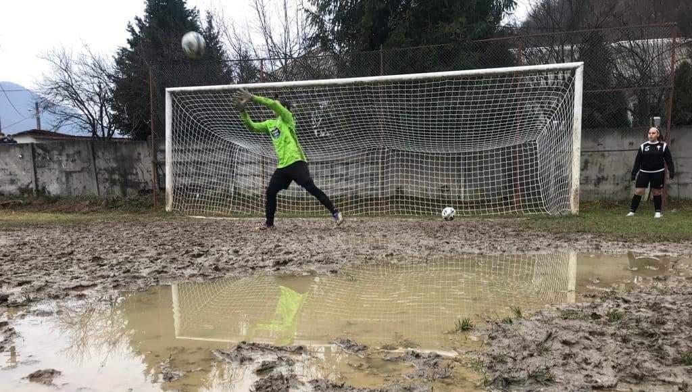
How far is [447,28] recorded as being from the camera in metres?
10.5

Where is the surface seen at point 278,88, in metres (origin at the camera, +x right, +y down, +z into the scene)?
(-1.41, -2.24, 9.77)

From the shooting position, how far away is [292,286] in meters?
3.56

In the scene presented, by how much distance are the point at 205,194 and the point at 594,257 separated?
28.0 feet

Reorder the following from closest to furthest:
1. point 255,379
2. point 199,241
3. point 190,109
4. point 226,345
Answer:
1. point 255,379
2. point 226,345
3. point 199,241
4. point 190,109

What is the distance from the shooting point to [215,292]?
3.45m

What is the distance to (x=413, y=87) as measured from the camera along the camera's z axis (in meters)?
9.77

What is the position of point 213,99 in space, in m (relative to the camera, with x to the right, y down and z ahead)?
(-2.80, -2.04, 9.82)

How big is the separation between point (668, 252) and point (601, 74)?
7.39 m

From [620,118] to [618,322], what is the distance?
31.5 feet

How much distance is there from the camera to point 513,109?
30.3ft

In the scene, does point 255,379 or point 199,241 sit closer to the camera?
point 255,379

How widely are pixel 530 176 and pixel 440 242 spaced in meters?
5.13

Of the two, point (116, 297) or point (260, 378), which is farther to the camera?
point (116, 297)

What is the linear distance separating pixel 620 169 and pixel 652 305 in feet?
28.4

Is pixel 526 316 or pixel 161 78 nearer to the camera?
pixel 526 316

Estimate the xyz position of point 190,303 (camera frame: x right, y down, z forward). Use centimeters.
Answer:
(-105, 73, 315)

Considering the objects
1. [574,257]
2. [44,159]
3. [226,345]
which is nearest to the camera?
[226,345]

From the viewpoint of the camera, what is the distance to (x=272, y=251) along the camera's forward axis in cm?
491

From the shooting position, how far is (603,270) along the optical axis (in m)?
3.99

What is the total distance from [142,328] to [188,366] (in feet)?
2.25

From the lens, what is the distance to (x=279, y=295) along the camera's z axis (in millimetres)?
3344

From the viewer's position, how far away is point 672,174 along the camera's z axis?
318 inches
